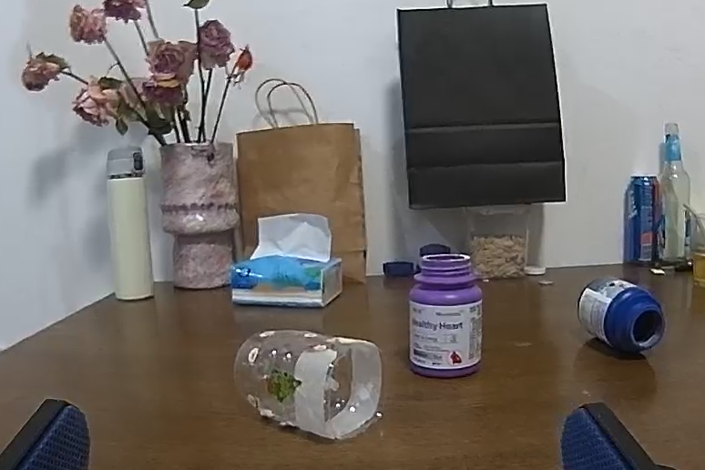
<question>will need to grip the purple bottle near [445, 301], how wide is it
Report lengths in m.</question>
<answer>0.061</answer>
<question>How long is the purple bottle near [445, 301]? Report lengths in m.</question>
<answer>0.104</answer>
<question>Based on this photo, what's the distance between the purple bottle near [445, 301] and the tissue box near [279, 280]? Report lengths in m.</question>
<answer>0.342</answer>
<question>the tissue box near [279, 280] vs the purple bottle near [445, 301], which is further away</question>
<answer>tissue box</answer>
